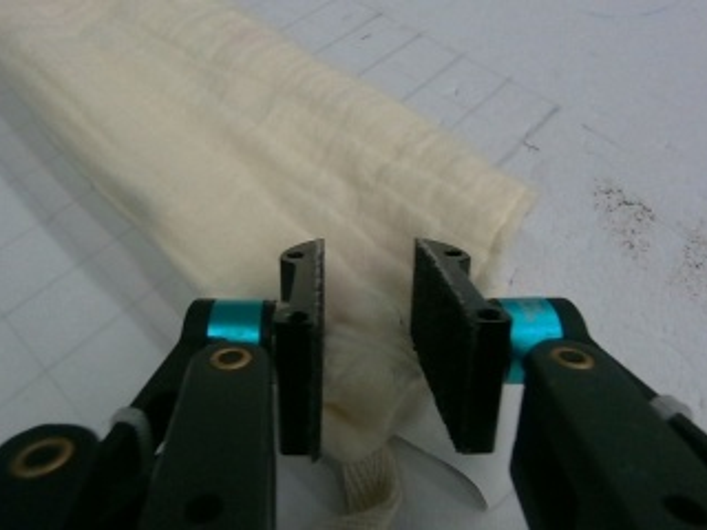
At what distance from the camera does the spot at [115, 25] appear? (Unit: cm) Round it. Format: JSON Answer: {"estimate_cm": 16}
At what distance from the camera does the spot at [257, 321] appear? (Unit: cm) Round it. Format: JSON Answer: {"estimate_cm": 7}
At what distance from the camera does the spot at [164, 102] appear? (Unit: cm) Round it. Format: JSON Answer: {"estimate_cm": 13}
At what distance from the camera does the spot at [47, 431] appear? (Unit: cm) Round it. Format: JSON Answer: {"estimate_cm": 5}
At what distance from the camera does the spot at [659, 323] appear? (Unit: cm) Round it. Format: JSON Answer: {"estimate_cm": 12}
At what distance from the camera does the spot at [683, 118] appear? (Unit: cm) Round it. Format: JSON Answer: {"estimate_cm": 17}
